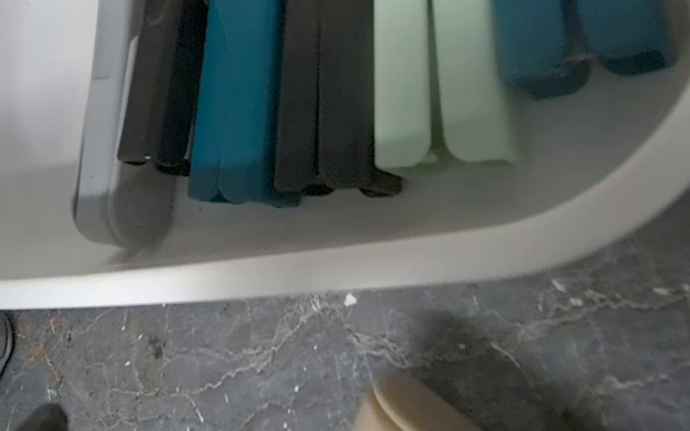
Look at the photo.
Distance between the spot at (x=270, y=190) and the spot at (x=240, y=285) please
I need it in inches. 2.3
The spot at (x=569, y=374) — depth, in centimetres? 16.4
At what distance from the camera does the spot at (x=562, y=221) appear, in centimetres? 9.6
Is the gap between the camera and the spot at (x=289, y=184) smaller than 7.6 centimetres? No
